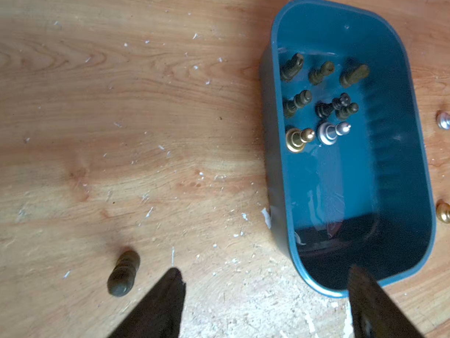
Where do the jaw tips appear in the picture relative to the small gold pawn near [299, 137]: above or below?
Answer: below
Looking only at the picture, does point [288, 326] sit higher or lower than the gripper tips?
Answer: lower
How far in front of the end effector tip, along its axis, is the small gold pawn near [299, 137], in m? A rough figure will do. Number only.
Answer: 0.17
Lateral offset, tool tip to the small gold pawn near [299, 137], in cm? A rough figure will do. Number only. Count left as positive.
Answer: -4
